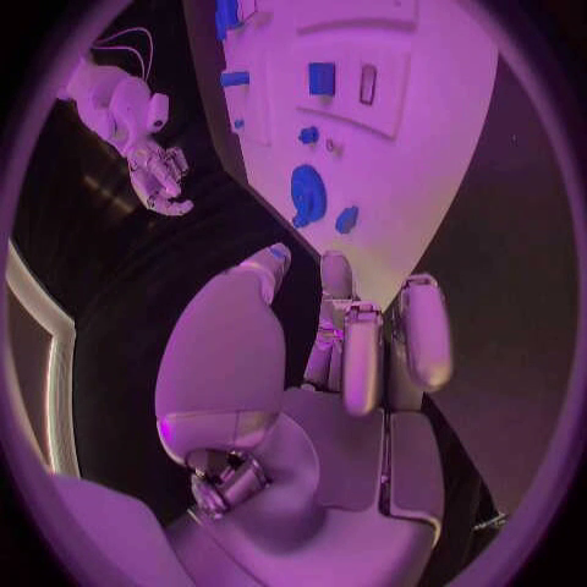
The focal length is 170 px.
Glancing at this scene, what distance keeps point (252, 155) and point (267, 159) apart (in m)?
0.056

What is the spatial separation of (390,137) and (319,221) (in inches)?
5.22

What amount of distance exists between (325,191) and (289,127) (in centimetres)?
8.0

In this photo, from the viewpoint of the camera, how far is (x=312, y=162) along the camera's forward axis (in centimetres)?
16.7

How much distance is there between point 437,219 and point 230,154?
46.4 centimetres

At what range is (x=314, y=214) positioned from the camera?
0.198 meters

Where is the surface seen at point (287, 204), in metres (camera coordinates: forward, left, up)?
(0.263, 0.012, 0.121)

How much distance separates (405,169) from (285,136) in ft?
0.498

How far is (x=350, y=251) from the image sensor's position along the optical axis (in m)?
0.193

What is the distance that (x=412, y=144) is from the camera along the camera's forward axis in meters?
0.077

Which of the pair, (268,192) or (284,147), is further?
(268,192)

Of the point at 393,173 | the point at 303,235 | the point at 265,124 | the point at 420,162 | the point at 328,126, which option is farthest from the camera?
the point at 303,235

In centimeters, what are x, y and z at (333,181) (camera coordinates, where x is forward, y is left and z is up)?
(15.8, -4.1, 9.6)

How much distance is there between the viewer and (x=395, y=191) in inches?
4.26

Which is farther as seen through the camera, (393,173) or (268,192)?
(268,192)

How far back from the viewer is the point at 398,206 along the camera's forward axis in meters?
0.113

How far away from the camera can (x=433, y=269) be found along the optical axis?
0.363 feet

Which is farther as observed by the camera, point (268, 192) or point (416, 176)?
point (268, 192)

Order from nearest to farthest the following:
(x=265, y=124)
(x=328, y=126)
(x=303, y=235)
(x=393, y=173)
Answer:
(x=393, y=173) < (x=328, y=126) < (x=265, y=124) < (x=303, y=235)

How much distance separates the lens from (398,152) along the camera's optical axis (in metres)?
0.089

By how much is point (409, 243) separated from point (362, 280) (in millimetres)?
81

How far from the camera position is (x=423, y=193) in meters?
0.090

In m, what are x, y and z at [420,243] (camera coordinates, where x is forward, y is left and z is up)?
(0.112, -0.104, 0.034)
